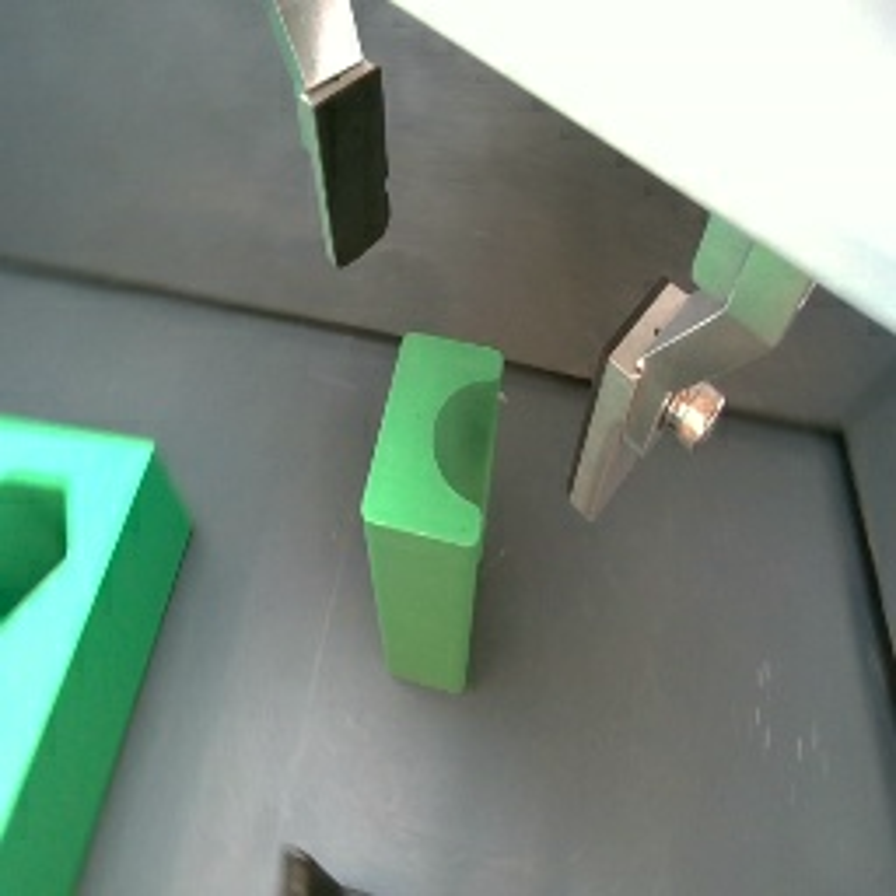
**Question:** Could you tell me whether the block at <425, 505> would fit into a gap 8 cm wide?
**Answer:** yes

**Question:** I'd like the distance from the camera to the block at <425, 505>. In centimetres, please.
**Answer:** ~16.2 cm

